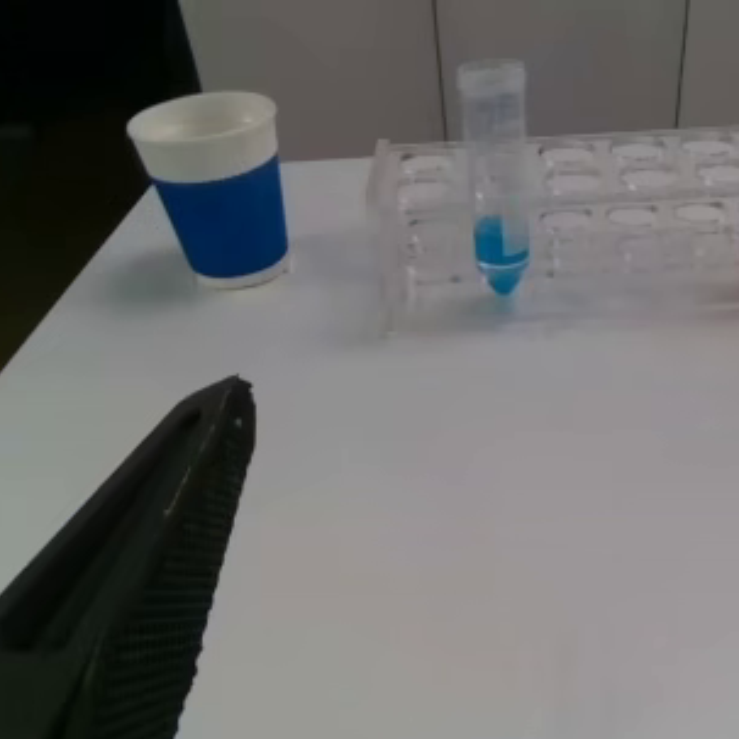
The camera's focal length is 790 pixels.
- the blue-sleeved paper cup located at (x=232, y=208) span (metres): 0.106
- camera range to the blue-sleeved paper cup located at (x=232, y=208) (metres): 0.427
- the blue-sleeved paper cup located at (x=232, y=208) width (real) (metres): 0.063
